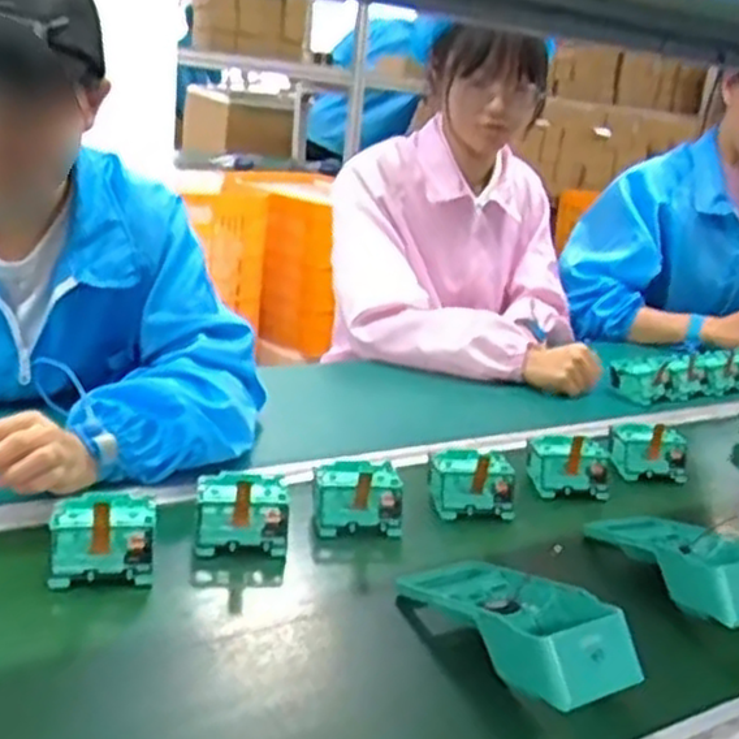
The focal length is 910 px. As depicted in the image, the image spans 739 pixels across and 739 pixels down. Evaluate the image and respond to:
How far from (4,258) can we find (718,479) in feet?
2.864

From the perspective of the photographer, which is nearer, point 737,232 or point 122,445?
point 122,445

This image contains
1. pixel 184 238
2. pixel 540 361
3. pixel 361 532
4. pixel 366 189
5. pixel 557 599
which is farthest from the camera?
pixel 366 189

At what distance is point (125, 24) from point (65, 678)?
1733 mm

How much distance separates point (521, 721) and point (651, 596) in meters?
0.207

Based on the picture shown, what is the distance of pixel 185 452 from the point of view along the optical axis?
2.687 feet

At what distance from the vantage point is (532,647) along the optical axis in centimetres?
57.8

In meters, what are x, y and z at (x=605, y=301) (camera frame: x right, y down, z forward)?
(0.394, -0.114, 1.500)

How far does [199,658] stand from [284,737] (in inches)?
3.12

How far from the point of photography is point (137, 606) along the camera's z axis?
2.205 feet

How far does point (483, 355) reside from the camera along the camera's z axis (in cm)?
120.1

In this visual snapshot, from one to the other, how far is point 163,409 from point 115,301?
191 millimetres

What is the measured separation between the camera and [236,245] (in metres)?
2.297

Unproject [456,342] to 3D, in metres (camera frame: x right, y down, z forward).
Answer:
(0.116, -0.036, 1.212)

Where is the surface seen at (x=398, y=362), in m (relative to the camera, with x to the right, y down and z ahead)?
(0.040, -0.010, 1.231)

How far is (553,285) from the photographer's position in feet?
4.891

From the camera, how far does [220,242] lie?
223.8cm

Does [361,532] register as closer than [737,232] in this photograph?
Yes

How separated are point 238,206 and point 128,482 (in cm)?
161.5

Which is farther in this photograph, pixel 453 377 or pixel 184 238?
pixel 453 377

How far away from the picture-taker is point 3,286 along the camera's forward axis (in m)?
0.958

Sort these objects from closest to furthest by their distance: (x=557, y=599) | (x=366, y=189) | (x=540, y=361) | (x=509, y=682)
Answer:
(x=509, y=682) → (x=557, y=599) → (x=540, y=361) → (x=366, y=189)

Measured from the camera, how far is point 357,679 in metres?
0.632
